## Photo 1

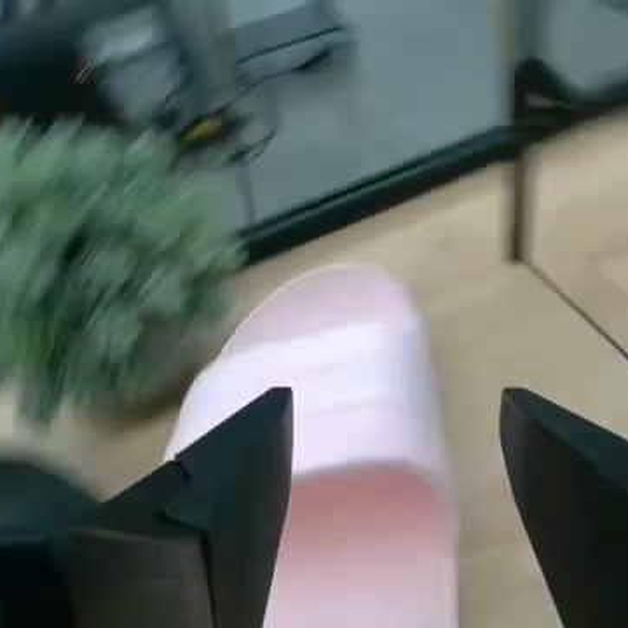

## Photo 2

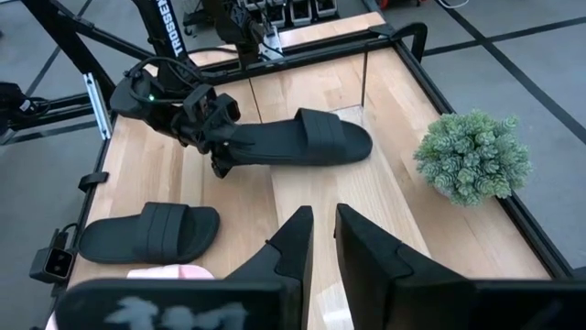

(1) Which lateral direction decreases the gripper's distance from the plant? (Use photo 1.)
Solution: left
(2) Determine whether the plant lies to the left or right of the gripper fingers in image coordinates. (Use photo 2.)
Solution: right
